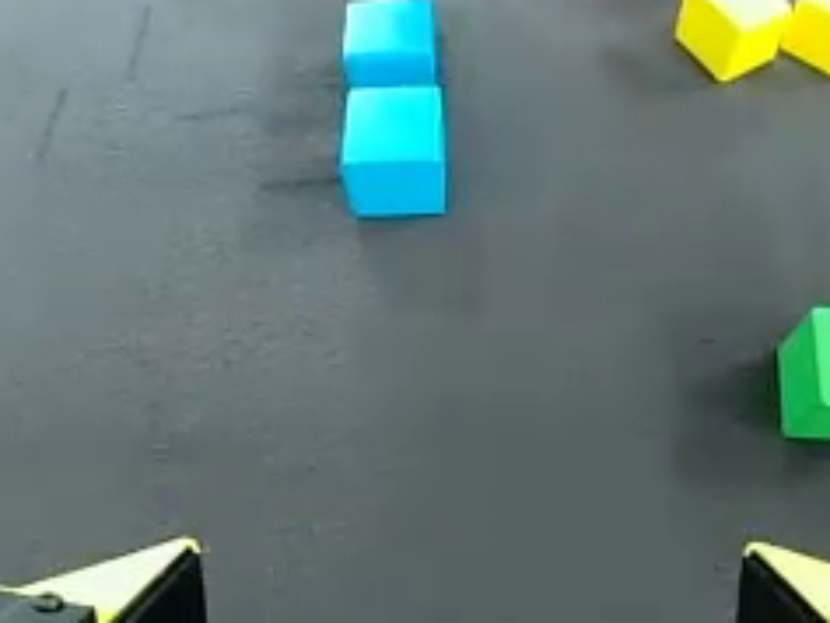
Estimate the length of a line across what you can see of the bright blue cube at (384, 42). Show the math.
Physical size ≈ 3.2 cm
Endpoints: (344, 42), (436, 42)
Size in pixels = 436 − 344 = 92 px
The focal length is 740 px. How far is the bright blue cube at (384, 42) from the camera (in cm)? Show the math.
Distance from the camera = focal length × physical size / size in pixels = 740 × 3.2 / 92 = 25.7 cm
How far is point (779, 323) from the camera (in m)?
0.22
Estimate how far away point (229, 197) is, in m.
0.25
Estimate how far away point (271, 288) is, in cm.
23.1
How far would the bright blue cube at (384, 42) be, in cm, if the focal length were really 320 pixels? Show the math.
Distance from the camera = focal length × physical size / size in pixels = 320 × 3.2 / 92 = 11.1 cm
